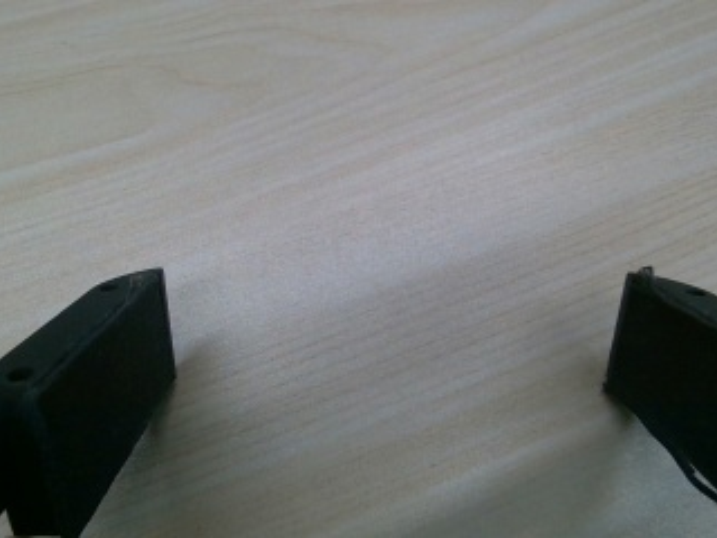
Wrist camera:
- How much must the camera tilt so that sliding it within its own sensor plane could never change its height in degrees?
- Around 27 degrees.
